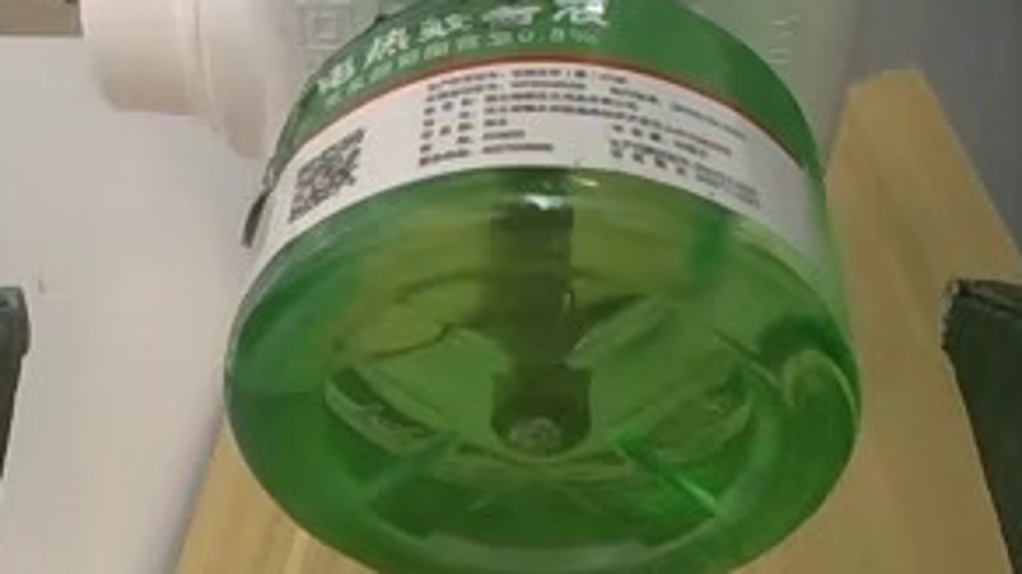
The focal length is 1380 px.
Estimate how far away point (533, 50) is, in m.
0.095
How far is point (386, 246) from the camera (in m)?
0.087
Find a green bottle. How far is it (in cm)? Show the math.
Location: (544, 369)
Edge pixels: (253, 287), (841, 287)
Apparent size = 841 - 253 = 588 px
Actual size: about 3.8 cm
Depth = focal length * actual size / apparent size = 1380 * 3.8 / 588 = 8.9 cm
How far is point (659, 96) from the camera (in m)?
0.091
